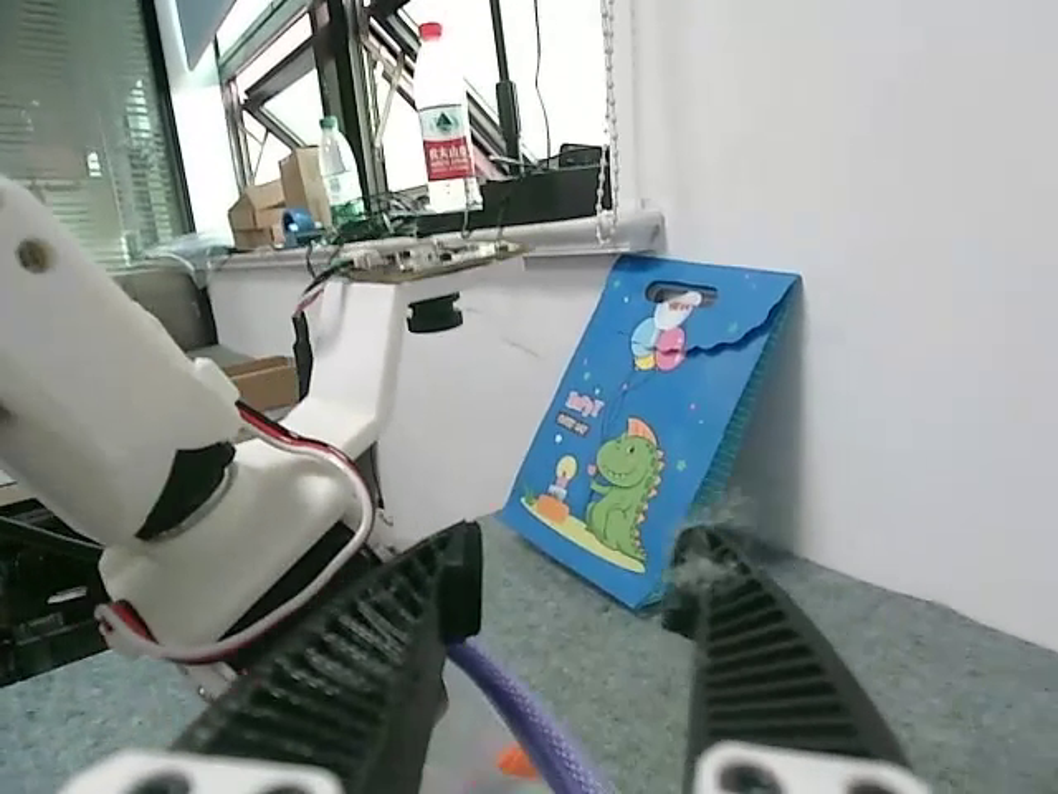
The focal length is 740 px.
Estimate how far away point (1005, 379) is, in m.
0.434
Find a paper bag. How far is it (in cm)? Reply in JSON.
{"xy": [662, 430], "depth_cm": 56.2}
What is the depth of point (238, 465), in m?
0.158
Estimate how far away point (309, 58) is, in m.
1.585
